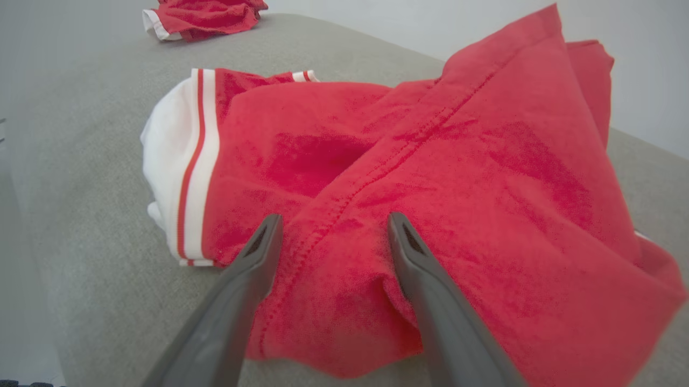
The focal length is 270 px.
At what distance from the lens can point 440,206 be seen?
0.123 meters

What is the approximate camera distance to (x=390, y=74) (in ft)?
0.804

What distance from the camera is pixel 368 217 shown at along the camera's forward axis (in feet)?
0.399

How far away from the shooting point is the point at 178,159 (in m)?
0.147

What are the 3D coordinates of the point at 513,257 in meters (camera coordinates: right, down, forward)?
(0.068, 0.018, 0.107)

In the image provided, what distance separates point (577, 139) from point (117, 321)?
0.250 m

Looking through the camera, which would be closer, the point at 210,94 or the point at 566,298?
the point at 566,298

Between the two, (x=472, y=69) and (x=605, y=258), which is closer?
(x=605, y=258)

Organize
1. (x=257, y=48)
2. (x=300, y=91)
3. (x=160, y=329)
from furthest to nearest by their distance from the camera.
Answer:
(x=257, y=48), (x=300, y=91), (x=160, y=329)

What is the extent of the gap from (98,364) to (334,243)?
132 millimetres

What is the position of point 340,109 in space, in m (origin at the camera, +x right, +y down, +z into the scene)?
(-0.004, -0.070, 0.174)

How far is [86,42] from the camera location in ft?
2.308

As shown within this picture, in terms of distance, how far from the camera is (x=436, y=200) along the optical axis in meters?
0.125

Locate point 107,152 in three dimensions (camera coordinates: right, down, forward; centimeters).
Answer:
(-19.0, -4.9, 20.3)

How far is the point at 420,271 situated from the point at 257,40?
0.351m

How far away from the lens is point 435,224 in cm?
11.8

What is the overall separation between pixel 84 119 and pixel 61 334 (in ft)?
0.681

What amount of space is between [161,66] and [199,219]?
10.09 inches

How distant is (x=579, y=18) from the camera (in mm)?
361

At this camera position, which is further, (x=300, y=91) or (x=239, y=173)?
(x=300, y=91)

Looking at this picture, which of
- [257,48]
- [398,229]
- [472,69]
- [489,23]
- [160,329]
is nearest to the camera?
[398,229]

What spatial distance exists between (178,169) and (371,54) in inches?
9.12

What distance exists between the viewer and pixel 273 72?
0.250m
